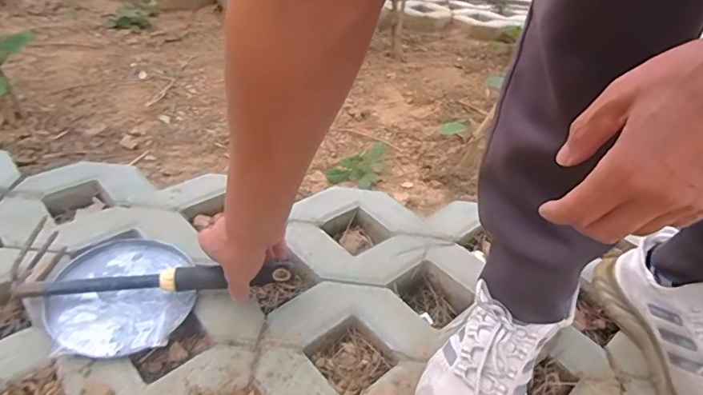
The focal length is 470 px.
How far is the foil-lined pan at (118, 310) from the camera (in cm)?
53.7
